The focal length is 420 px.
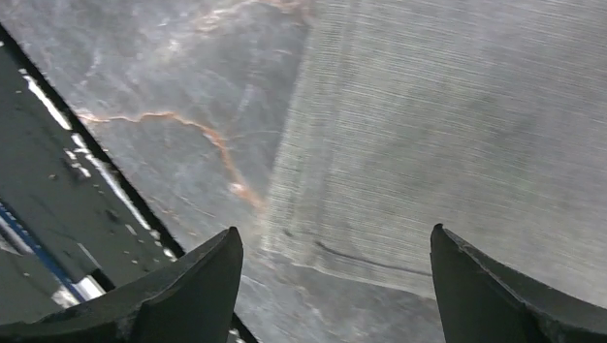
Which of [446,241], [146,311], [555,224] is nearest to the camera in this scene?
[146,311]

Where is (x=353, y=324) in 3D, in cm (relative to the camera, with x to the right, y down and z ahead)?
(2.5, 7.7, 20.6)

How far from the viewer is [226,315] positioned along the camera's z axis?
13.0cm

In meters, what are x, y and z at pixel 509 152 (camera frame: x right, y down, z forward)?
(0.085, -0.008, 0.166)

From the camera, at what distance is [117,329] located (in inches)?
2.71

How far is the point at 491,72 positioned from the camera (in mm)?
158

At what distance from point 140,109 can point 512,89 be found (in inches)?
6.11

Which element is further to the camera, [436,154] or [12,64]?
[12,64]

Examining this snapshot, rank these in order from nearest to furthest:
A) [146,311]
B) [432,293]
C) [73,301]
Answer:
[146,311] < [432,293] < [73,301]

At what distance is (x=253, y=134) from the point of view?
184 mm

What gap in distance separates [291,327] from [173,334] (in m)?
0.134

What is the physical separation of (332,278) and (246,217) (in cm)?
5.0

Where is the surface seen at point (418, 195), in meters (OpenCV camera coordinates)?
(0.050, 0.010, 0.179)

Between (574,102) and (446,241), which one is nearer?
(446,241)

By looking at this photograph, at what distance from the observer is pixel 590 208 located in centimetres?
16.6

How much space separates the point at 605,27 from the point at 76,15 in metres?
0.206

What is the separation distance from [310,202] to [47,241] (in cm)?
13.7

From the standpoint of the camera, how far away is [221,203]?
19.7cm

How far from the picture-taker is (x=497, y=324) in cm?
8.3

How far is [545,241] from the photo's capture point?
17.4 centimetres

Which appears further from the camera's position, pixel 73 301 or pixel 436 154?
pixel 73 301

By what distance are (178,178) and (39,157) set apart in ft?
0.219

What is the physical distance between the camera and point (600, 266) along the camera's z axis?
0.173 metres
